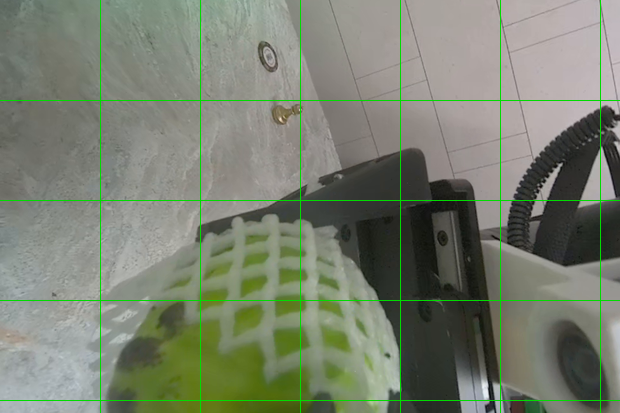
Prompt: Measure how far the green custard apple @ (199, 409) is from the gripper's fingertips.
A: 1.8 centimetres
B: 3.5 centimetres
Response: B

